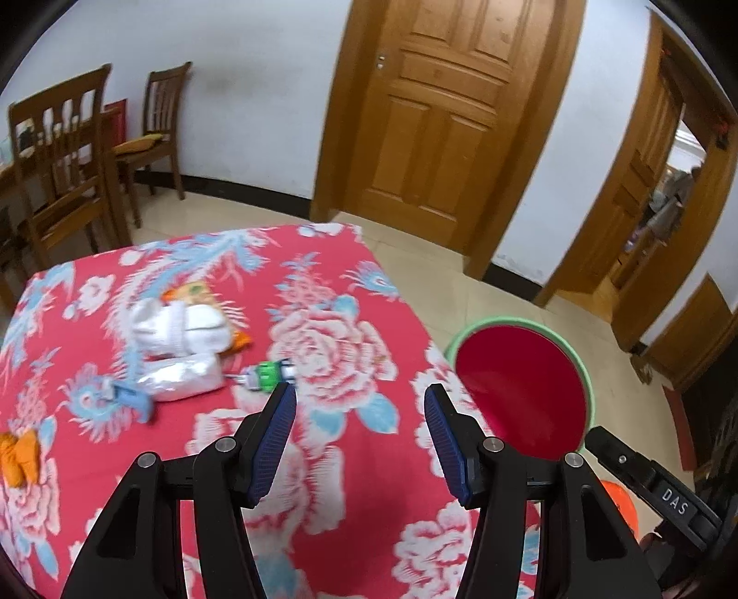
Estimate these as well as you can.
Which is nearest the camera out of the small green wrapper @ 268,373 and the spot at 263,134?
small green wrapper @ 268,373
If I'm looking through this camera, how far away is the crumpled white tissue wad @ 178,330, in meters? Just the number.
0.19
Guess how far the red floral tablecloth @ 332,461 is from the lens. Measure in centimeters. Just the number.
19
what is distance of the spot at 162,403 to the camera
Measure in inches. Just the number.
7
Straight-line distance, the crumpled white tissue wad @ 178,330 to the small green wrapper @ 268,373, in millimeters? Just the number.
80
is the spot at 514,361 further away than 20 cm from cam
Yes
